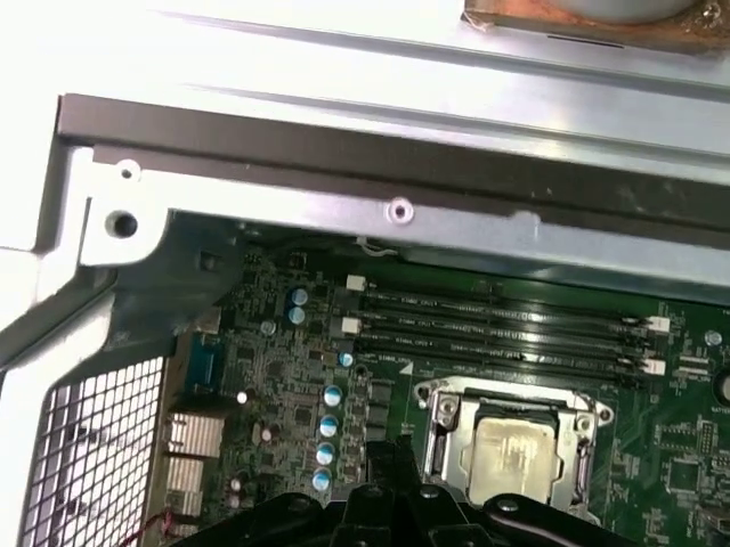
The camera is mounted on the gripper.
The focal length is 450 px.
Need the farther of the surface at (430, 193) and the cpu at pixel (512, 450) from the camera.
cpu at pixel (512, 450)
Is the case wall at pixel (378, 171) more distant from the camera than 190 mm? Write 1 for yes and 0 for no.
0
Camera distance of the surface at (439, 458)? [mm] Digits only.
222
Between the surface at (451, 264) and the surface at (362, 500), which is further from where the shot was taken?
surface at (451, 264)
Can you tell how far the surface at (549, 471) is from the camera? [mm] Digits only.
220
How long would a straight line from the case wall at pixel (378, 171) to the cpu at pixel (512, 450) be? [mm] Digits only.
187
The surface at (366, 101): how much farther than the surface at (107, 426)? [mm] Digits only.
106
